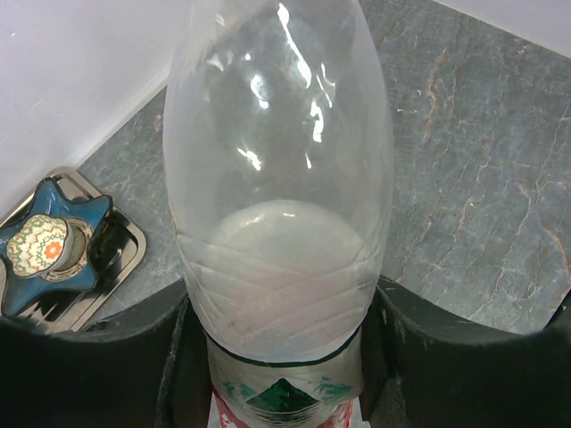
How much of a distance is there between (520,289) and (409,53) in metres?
0.414

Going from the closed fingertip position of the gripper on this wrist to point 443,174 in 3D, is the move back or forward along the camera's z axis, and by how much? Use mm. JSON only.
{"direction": "forward", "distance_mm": 359}

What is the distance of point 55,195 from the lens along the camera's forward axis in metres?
0.553

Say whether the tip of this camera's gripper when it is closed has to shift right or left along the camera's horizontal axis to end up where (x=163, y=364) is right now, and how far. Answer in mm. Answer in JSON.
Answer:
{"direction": "left", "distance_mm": 25}

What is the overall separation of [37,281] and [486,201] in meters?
0.655

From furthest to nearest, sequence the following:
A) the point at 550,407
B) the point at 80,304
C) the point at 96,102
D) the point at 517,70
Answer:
1. the point at 96,102
2. the point at 517,70
3. the point at 80,304
4. the point at 550,407

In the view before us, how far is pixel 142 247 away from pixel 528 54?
0.686 metres

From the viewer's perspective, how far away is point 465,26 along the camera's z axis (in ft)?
1.967

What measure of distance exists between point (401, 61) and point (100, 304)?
617 millimetres

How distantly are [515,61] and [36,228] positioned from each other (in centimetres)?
80.6

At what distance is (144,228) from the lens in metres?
0.550

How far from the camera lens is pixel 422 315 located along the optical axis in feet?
0.267

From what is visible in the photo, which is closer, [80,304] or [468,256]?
[468,256]

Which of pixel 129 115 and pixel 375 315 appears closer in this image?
pixel 375 315

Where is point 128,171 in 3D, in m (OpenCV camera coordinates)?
(-0.276, -0.074, 0.593)

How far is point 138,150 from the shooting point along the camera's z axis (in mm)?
607

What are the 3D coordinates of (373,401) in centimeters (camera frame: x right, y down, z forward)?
(2.4, 5.3, 9.9)

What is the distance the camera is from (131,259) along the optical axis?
20.85 inches

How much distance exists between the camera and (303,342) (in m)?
0.088

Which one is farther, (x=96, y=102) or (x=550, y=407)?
(x=96, y=102)

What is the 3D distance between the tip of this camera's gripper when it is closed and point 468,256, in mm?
395

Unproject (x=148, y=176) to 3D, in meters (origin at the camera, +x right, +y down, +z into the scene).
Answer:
(-0.238, -0.064, 0.584)

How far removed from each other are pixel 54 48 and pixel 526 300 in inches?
28.99

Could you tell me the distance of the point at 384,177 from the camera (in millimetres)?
510

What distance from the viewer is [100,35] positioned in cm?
54.5

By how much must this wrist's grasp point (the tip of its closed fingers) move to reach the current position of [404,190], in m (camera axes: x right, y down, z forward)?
(0.167, -0.055, 0.359)

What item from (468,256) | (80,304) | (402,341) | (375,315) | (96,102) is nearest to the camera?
(402,341)
